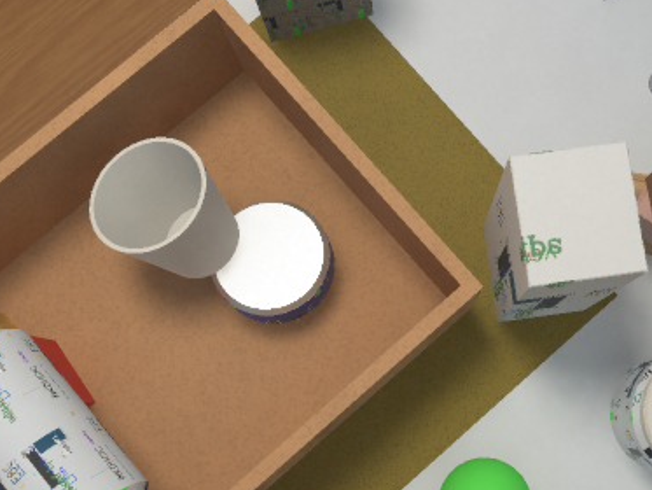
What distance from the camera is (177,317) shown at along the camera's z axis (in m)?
0.753

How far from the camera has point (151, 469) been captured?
0.736 meters

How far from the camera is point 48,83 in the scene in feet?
5.492

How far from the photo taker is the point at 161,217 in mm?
721

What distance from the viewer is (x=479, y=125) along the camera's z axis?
0.763m

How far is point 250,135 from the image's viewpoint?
2.533ft

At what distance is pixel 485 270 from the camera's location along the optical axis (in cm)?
74.2

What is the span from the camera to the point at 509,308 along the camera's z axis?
0.641 metres

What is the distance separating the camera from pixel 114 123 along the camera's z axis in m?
0.702
